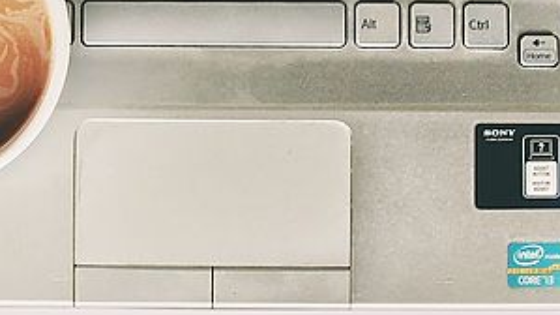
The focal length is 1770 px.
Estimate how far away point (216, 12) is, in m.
0.63
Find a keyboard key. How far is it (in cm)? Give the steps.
Pixel: (214, 23)
Edges: (83, 23), (345, 23)
Apparent span = 345 - 83 = 262 px
True span ≈ 9.4 cm
Distance = focal length * true span / apparent span = 1770 * 9.4 / 262 = 63.5 cm
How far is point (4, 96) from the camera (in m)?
0.60
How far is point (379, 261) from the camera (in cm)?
63.9
